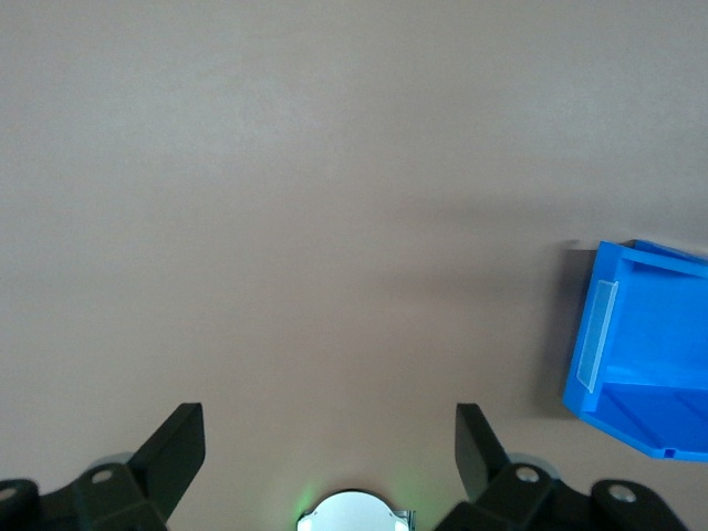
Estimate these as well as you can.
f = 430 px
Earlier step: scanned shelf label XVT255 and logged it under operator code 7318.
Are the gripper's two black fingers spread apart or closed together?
Spread apart
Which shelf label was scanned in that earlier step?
XVT255
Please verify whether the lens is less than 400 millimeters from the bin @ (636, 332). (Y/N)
N
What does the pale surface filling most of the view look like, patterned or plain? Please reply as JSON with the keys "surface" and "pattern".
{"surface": "pale grey-beige", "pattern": "plain"}
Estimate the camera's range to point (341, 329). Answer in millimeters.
637 millimeters
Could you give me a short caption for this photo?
A robot gripper's view of a plain pale surface with a plastic container at the right edge.
